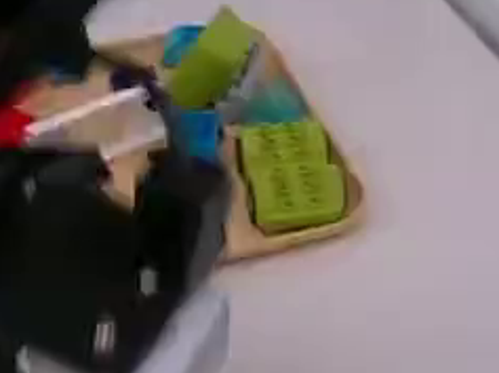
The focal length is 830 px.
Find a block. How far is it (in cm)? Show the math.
Pixel: (215, 60)
Edges: (179, 105), (245, 26)
Size in pixels = √((245 − 179)² + (105 − 26)²) = 103 px
True size ≈ 7.4 cm
Depth = focal length × true size ÷ size in pixels = 830 × 7.4 ÷ 103 = 59.6 cm
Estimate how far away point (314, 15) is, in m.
0.73
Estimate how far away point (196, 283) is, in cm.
21.9
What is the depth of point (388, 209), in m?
0.54
